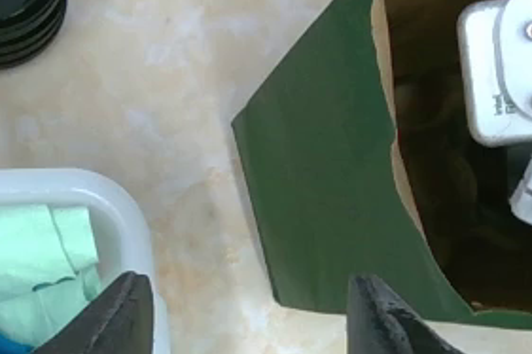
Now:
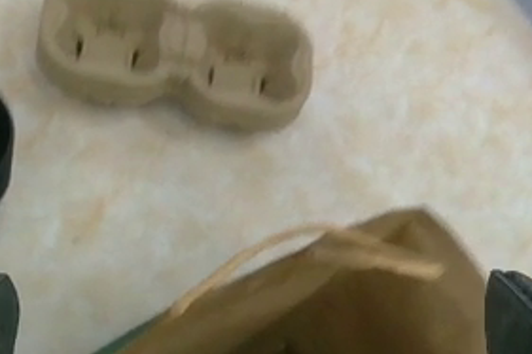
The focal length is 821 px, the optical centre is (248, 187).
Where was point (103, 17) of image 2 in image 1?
out of view
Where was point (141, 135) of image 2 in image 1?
out of view
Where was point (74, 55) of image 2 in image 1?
out of view
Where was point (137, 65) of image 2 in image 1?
out of view
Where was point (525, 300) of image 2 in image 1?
on the gripper
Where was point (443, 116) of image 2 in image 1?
out of view
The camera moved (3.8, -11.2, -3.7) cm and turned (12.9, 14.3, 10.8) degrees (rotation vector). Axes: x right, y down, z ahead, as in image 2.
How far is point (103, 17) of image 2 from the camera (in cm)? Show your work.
Match in image 1: out of view, so can't triangulate
Depth by eye ~ 66.3 cm
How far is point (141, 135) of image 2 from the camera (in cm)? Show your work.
Match in image 1: out of view, so can't triangulate
Depth by eye ~ 67.3 cm
